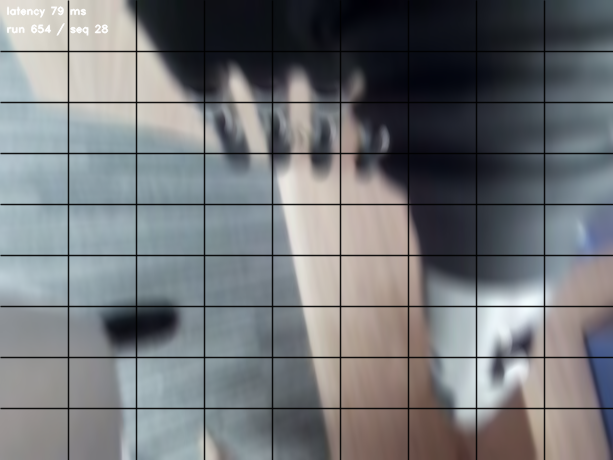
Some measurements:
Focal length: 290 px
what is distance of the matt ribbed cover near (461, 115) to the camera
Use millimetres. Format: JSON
{"result_mm": 33}
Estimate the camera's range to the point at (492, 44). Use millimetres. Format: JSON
{"result_mm": 32}
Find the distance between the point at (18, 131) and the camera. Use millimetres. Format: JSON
{"result_mm": 472}
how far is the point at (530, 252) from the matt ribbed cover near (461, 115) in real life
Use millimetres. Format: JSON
{"result_mm": 20}
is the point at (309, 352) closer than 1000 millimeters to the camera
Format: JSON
{"result": true}
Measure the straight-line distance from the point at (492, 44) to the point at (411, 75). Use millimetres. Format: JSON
{"result_mm": 9}
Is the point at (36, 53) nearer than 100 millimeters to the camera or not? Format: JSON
{"result": false}
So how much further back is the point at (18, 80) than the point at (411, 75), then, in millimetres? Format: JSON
{"result_mm": 447}
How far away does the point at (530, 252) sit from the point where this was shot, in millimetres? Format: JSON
{"result_mm": 37}
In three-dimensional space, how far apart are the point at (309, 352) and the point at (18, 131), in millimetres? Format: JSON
{"result_mm": 668}
